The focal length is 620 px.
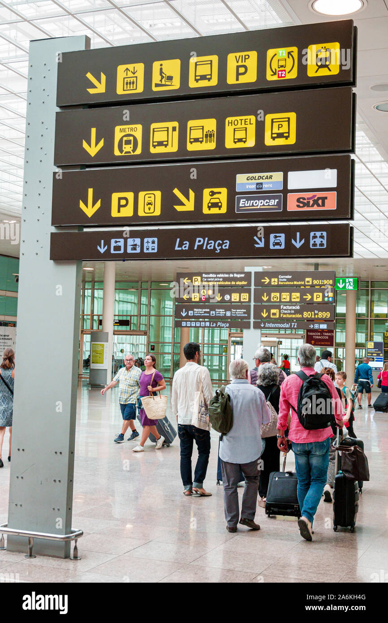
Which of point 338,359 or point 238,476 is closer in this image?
point 238,476

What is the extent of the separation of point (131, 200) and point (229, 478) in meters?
3.14

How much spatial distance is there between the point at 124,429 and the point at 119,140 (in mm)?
8418

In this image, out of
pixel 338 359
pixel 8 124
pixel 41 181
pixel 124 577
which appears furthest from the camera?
pixel 338 359

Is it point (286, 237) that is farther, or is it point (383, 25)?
point (383, 25)

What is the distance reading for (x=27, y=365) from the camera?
18.7 ft

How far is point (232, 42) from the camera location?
518 centimetres

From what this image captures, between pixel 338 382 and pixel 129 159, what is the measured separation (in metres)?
5.57

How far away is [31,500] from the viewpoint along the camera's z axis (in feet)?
18.2

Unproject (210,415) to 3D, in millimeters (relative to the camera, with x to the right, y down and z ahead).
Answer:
(178, 1098, 6559)

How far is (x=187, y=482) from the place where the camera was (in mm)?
8250

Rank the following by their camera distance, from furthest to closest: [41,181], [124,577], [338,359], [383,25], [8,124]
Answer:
[338,359] > [8,124] > [383,25] > [41,181] > [124,577]

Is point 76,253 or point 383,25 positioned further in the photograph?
point 383,25

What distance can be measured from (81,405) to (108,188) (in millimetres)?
16455

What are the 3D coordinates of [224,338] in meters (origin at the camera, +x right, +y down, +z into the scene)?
(2.06, 1.82, 42.22)

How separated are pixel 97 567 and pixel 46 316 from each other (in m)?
2.21

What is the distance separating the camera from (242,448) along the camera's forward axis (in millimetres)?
6602

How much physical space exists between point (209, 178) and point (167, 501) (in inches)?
172

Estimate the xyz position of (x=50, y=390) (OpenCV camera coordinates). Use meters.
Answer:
(-1.29, 0.71, 5.59)

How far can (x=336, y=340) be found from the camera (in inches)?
1607

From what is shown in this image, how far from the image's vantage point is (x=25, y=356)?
5.71 metres

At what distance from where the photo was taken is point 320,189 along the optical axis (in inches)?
192

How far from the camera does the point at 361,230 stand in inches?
917
